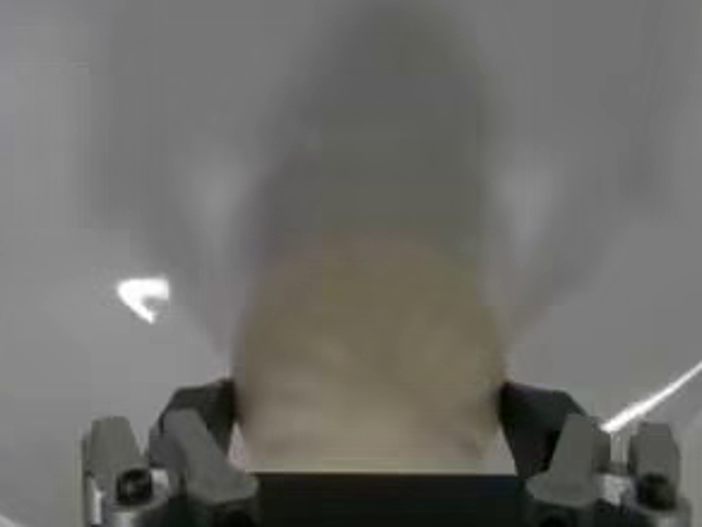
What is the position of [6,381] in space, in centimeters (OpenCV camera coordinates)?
(-10.3, 3.5, 23.4)

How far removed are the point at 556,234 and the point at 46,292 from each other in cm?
15.8

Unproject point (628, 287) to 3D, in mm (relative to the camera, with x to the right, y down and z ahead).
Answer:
(88, 7, 253)

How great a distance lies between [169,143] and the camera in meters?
0.234

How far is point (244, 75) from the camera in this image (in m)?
0.232

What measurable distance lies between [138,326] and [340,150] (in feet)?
0.269

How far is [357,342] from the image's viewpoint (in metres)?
0.230

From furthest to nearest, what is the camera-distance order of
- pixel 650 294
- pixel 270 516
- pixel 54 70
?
pixel 650 294
pixel 54 70
pixel 270 516

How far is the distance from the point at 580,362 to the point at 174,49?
0.159 m

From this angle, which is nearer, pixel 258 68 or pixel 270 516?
pixel 270 516

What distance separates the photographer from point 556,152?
245 mm

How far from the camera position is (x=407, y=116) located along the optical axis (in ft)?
0.786

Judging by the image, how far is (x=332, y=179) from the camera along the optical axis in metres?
0.241

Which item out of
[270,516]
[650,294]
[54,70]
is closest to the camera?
[270,516]

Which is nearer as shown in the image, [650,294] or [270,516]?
[270,516]

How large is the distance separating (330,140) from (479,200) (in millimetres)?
50

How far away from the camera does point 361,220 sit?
0.244 metres

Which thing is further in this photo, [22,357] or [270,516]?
[22,357]

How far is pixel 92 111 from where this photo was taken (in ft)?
0.750

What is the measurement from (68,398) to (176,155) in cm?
8.1

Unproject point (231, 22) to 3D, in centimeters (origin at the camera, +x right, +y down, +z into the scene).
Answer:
(-3.5, -7.1, 22.9)

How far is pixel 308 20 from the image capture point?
231mm
